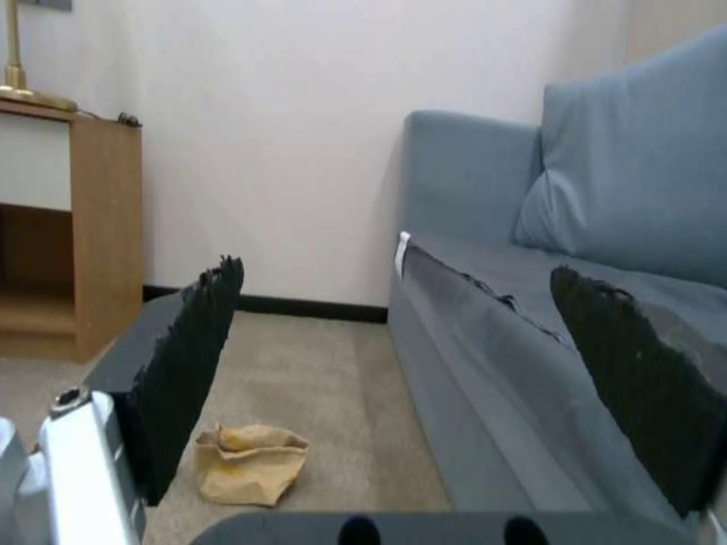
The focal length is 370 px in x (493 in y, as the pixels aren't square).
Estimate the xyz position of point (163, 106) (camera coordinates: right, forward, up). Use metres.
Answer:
(-0.650, 1.184, 0.407)

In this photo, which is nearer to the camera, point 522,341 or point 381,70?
point 522,341

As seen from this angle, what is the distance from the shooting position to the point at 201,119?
120.5cm

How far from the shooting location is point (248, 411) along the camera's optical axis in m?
0.821

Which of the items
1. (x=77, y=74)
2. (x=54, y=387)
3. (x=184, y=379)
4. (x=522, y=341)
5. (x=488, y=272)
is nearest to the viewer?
(x=184, y=379)

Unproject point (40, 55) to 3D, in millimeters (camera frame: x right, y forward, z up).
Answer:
(-986, 1118, 500)

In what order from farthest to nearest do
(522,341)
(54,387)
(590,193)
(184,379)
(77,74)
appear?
(77,74), (590,193), (54,387), (522,341), (184,379)

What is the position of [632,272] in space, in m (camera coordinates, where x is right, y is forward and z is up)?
(0.575, 0.783, 0.002)

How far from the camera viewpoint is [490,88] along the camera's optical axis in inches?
51.43

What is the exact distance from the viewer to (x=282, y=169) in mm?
1259

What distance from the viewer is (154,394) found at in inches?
2.92

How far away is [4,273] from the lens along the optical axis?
109.1cm

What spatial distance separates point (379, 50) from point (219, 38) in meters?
0.522

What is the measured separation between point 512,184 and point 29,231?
4.853 feet

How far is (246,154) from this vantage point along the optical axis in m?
1.237

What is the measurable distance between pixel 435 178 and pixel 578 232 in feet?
1.377

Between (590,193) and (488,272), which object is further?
(590,193)

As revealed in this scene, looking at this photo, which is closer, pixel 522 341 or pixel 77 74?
pixel 522 341

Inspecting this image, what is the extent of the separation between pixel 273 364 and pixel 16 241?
0.830 m

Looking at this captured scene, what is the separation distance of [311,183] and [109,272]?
0.627m

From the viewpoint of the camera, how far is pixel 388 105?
4.174 ft

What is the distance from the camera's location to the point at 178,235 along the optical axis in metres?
1.241

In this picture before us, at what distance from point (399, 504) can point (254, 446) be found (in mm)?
267
